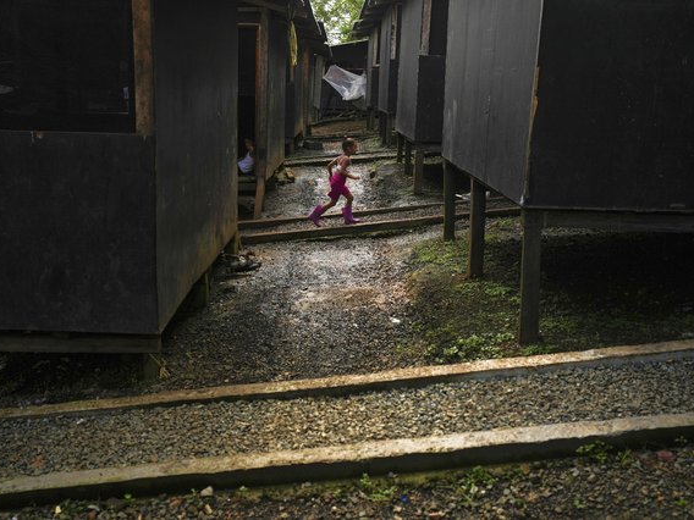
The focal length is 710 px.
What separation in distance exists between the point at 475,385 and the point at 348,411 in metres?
0.86

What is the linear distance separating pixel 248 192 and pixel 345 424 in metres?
9.27

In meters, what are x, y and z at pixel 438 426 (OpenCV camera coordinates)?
(0.52, 0.95, 4.02)

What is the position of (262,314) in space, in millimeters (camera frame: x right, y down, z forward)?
(-838, 536, 6942)

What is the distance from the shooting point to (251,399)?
15.0 feet

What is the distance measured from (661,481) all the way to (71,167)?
157 inches

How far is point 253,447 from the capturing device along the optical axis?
3942 mm

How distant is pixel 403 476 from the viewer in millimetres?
3677

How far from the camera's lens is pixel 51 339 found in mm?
5013

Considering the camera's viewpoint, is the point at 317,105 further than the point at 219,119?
Yes

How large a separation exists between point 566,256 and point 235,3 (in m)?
4.63

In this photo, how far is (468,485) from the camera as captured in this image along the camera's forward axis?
358 cm

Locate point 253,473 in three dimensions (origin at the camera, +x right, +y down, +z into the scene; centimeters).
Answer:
(-48, 111, 365)

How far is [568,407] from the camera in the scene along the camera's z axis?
13.3 ft

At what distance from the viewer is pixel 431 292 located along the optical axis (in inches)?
289

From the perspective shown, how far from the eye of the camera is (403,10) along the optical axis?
15974mm

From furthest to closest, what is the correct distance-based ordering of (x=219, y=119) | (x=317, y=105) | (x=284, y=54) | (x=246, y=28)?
(x=317, y=105) → (x=284, y=54) → (x=246, y=28) → (x=219, y=119)

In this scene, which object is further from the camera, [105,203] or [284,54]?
[284,54]

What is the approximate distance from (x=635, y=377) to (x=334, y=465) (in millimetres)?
1989

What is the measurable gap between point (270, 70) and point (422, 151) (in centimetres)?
317

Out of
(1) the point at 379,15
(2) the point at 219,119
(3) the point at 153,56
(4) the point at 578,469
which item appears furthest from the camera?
(1) the point at 379,15

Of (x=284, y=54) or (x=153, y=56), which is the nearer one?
(x=153, y=56)

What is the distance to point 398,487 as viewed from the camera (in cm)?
361
